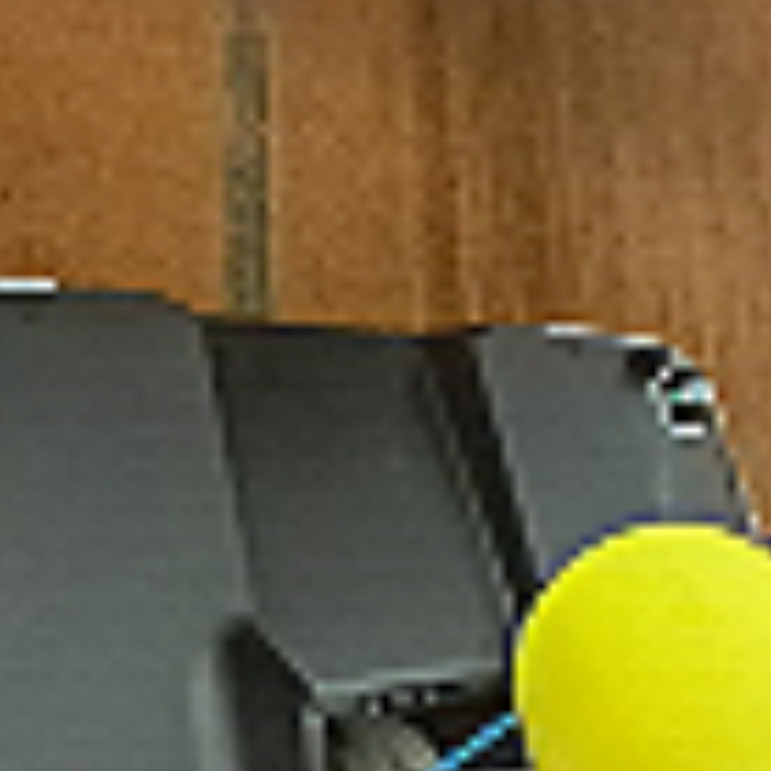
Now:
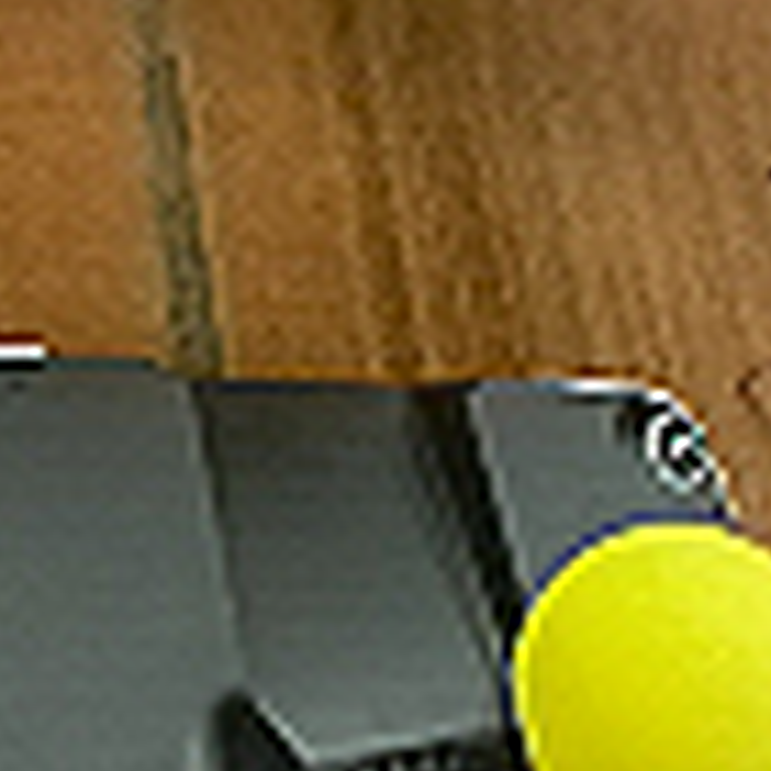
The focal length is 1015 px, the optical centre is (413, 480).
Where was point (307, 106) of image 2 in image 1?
[384, 97]
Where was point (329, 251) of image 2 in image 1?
[389, 235]
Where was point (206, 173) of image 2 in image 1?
[279, 144]
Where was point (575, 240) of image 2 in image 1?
[631, 261]
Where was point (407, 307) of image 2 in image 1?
[461, 300]
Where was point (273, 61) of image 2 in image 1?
[357, 51]
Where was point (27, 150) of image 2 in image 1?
[113, 100]
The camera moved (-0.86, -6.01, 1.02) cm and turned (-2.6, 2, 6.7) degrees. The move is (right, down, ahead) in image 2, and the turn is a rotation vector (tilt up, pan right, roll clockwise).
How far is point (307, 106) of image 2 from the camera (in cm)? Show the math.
Same point in image 1: (384, 97)
Lens distortion: small
Without the rotation = (384, 97) rotated by (2.6, -2, -6.7) degrees = (300, 51)
Parallax in y = 51 − 106 = -55 px
Pixels from centre = 51 − 480 = -429 px
Depth = (focal length × move down − pixels from centre × move ahead) ÷ parallax = (1015 × (-6.01) − (-429) × 1.02) ÷ (-55) = (-6100.15 − (-437.58)) ÷ (-55) = -5662.57 ÷ (-55) = 103.0 cm
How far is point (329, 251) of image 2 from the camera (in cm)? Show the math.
Same point in image 1: (389, 235)
Lens distortion: small
Without the rotation = (389, 235) rotated by (2.6, -2, -6.7) degrees = (322, 192)
Parallax in y = 192 − 251 = -59 px
Pixels from centre = 192 − 480 = -288 px
Depth = (focal length × move down − pixels from centre × move ahead) ÷ parallax = (1015 × (-6.01) − (-288) × 1.02) ÷ (-59) = (-6100.15 − (-293.76)) ÷ (-59) = -5806.39 ÷ (-59) = 98.4 cm
